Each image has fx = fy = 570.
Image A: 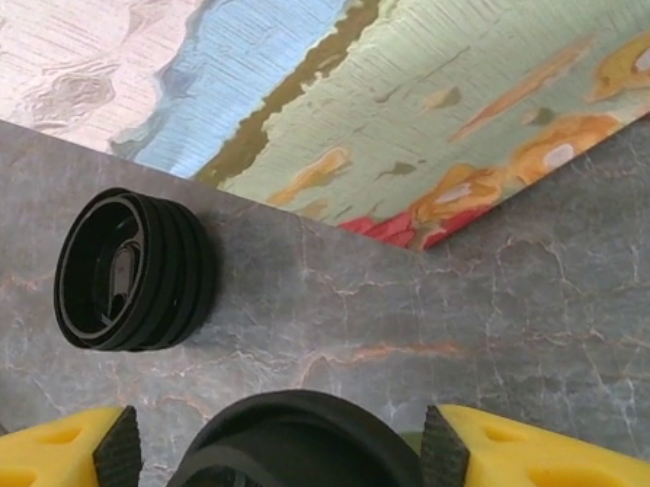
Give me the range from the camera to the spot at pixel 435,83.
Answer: Roughly 145mm.
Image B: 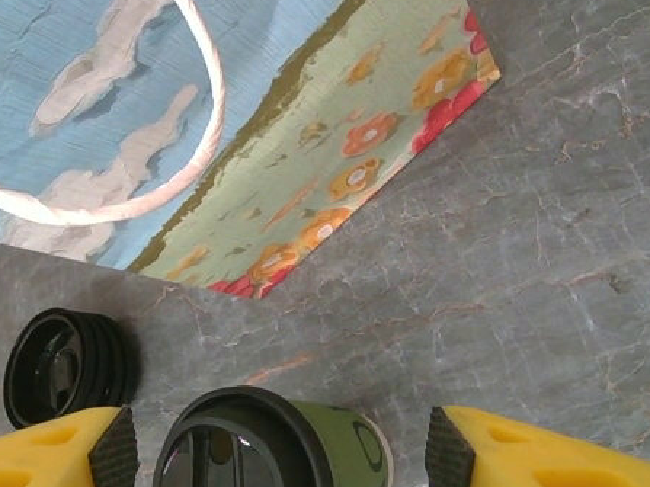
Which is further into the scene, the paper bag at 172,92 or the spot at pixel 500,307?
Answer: The spot at pixel 500,307.
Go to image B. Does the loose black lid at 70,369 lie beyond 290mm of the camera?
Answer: Yes.
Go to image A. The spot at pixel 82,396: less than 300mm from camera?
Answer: No.
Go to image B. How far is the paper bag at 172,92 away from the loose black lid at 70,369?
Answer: Roughly 275mm.
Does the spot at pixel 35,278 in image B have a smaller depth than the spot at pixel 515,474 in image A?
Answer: No.
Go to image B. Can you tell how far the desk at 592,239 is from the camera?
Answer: Roughly 301mm.
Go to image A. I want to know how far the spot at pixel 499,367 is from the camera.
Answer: Roughly 226mm.
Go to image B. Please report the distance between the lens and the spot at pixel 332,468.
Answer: Roughly 240mm.
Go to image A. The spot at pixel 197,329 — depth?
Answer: Roughly 334mm.
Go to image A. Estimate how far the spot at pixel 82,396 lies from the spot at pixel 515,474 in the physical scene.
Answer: Roughly 393mm.
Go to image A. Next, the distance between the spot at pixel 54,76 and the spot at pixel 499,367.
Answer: Roughly 187mm.
